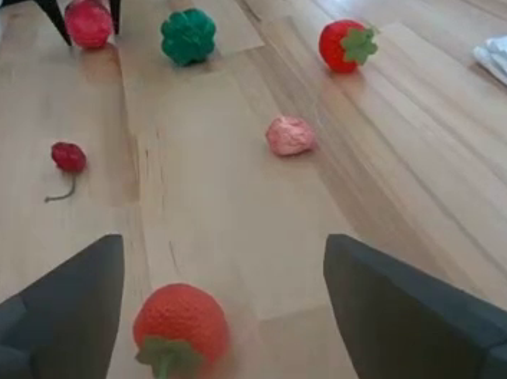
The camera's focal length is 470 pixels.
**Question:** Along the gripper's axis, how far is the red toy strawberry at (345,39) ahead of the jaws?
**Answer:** The red toy strawberry at (345,39): 26.0 cm.

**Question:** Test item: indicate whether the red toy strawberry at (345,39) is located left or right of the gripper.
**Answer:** The answer is right.

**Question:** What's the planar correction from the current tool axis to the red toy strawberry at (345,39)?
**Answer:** It's 10.7 cm to the right and 2.5 cm up.

